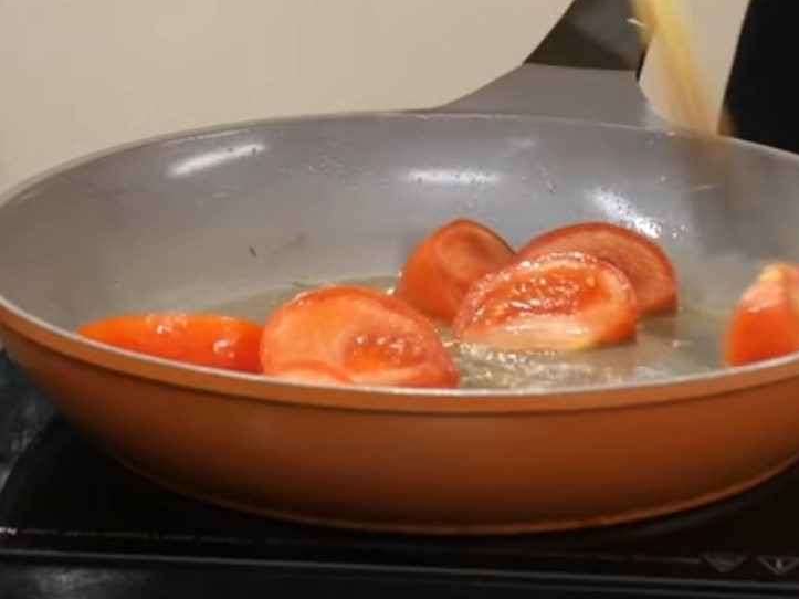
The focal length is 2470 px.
Find the distance between point [355, 314] and the camera. Answer in centimetres.
=> About 74.8 centimetres
Please report the distance between the lens and the red tomato wedge at [356, 339]. Answer in centimetres.
=> About 74.0 centimetres
How far from the camera would you say the pan handle at [610, 4] is in centimetres?
=> About 93.6 centimetres
distance camera point [565, 348]
Answer in centimetres.
=> About 80.0 centimetres
If I'm looking through this camera, how far away is point [574, 74] in centimetres?
=> About 93.8 centimetres
I'd like the distance from the camera to point [240, 263]. Answer in centimetres.
=> About 91.6 centimetres
How far off is the pan handle at [610, 4] from the red tomato wedge at [356, 339] in centimetres?
=> About 24.3 centimetres
